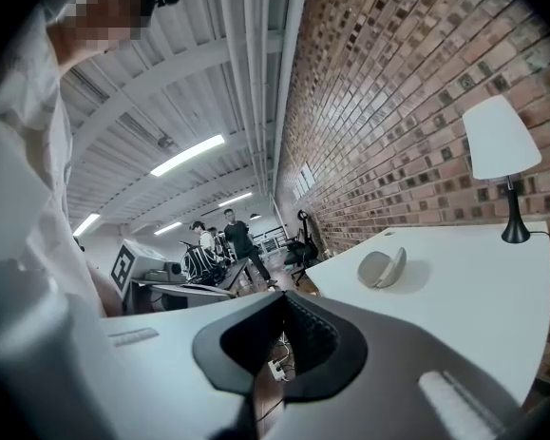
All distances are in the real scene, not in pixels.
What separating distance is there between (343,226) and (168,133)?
2808mm

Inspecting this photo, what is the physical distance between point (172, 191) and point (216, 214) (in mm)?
1519

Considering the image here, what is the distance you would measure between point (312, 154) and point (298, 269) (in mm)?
1956

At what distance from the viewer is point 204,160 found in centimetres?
269.6

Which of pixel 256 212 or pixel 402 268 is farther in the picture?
pixel 256 212

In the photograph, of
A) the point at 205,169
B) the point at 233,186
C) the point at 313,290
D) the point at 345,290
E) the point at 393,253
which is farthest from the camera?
the point at 233,186

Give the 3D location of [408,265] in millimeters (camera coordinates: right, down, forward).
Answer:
(434, 150, 346)

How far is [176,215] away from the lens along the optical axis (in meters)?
4.30

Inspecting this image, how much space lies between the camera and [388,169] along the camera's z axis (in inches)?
24.17

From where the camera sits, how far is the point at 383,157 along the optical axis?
0.62 metres

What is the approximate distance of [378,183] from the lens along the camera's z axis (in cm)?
72.6

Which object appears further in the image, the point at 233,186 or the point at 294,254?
the point at 233,186

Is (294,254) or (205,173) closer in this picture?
(294,254)

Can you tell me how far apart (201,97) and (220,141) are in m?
0.68

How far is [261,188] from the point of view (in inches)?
176.13

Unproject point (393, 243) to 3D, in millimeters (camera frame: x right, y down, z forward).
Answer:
(543, 110, 533)

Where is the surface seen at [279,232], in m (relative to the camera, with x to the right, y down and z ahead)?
(0.139, 0.364, 4.209)

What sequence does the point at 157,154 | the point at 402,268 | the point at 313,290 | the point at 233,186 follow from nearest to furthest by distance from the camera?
the point at 402,268
the point at 313,290
the point at 157,154
the point at 233,186

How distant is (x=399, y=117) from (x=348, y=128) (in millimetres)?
393

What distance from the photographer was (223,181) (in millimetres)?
3995

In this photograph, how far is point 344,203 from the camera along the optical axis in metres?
1.20

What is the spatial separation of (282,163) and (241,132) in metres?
1.02

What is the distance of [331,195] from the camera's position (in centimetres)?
140.0
